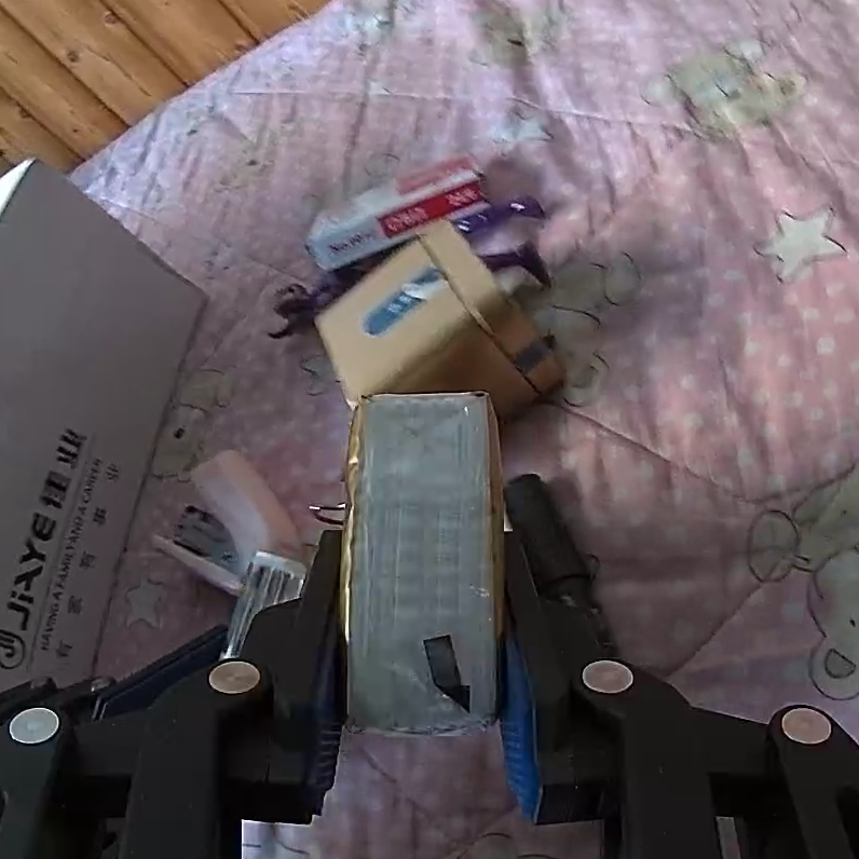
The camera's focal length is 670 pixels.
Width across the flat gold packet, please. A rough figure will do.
About 1 inch.
